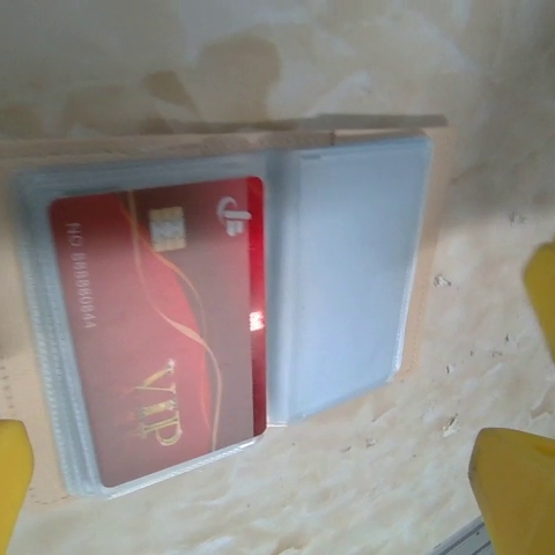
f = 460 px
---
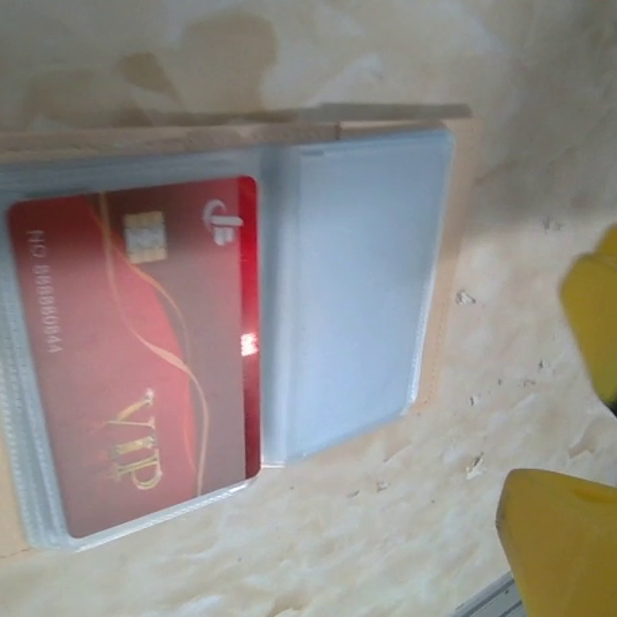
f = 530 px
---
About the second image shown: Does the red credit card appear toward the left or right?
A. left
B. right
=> A
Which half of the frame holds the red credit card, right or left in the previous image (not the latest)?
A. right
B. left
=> B
